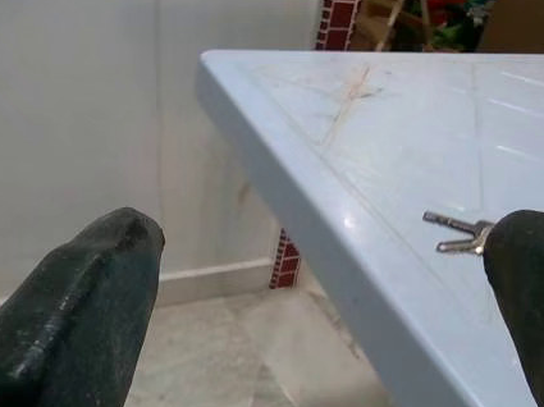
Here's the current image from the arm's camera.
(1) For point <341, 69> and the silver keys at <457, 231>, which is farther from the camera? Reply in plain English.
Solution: As for point <341, 69> and the silver keys at <457, 231>, the farther away is point <341, 69>.
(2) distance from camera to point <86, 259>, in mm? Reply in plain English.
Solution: The depth of point <86, 259> is 73 millimeters.
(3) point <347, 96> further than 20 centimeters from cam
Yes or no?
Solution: yes
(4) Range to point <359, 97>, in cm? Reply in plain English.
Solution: From the lens, point <359, 97> is about 44.1 centimeters away.
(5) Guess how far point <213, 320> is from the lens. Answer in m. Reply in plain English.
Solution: Point <213, 320> has a depth from the camera of 1.179 meters.
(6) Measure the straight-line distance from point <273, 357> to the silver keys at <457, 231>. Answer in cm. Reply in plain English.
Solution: The real-world distance between point <273, 357> and the silver keys at <457, 231> is approximately 89.4 centimeters.
